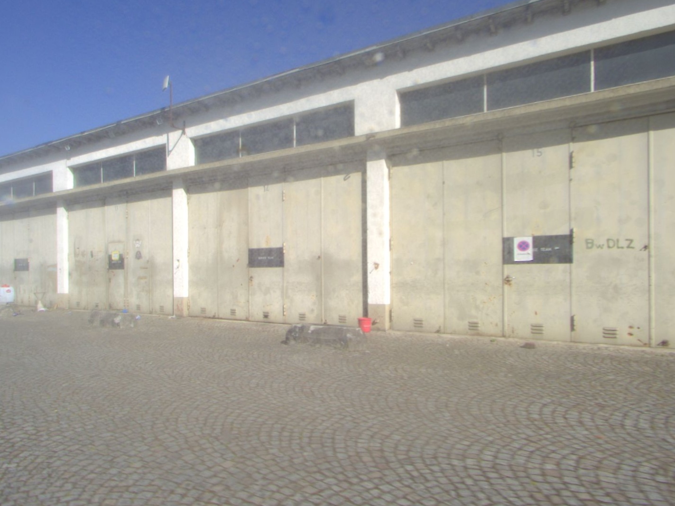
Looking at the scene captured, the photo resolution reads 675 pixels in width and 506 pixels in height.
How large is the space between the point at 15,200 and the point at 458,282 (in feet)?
54.1

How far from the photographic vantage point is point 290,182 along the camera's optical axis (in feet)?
36.6

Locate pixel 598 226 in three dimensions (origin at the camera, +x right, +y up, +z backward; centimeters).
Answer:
(429, 41, -814)

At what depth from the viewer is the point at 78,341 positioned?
878 cm

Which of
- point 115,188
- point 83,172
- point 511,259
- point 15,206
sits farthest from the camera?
point 15,206

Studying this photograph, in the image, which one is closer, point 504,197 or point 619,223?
point 619,223

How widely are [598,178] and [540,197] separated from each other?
35.0 inches

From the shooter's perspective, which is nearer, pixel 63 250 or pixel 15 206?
pixel 63 250

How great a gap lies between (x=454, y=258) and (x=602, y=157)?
2851 mm

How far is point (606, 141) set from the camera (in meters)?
8.12

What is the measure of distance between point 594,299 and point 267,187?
7.21m

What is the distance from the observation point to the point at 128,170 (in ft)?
46.7

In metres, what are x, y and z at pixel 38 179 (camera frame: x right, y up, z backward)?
(-11.39, 2.68, -16.86)

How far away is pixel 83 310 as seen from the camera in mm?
15016

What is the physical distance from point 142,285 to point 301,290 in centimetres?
583

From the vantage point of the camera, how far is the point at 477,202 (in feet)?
29.7

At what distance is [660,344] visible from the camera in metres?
7.69

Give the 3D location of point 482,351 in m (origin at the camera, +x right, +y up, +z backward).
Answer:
(2.31, -1.52, -7.66)

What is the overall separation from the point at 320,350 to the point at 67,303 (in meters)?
12.1

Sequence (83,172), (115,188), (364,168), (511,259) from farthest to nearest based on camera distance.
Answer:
(83,172) → (115,188) → (364,168) → (511,259)

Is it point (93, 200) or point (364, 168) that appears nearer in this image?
point (364, 168)

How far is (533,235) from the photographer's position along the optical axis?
28.2 feet

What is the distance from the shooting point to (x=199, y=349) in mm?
7939
